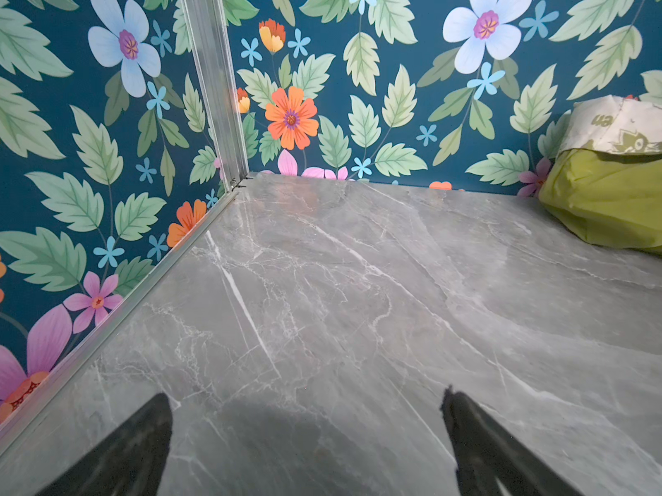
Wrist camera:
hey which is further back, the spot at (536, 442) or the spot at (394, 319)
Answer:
The spot at (394, 319).
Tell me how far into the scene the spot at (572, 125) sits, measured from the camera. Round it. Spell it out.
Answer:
Thirty-three centimetres.
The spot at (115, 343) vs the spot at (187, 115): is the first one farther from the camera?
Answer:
No.
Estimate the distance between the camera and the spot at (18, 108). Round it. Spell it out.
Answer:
Twenty-one centimetres.
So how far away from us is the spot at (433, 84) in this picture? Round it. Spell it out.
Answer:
Thirty-eight centimetres.
